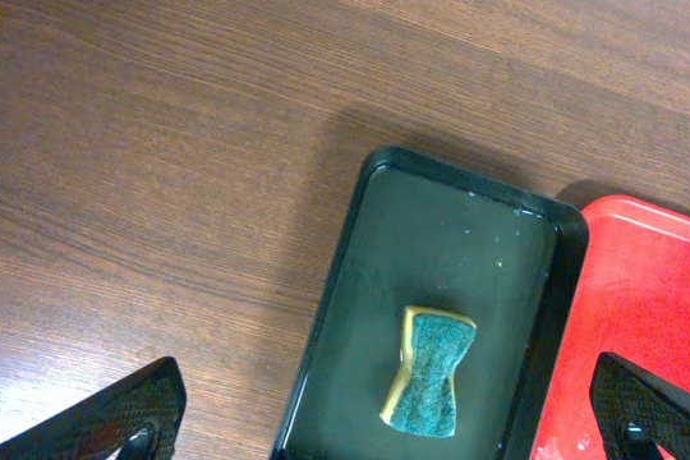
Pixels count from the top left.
### Toward which side of the frame must the red tray at x=684, y=286 be moved to get to the dark green tray at x=459, y=243? Say left or right.
left

### Against the red tray at x=684, y=286, is the sponge at x=438, y=331 positioned right or left in this shot?
left

### To put the dark green tray at x=459, y=243 at the sponge at x=438, y=331, which way in the frame must it move? Answer with up or down.
down

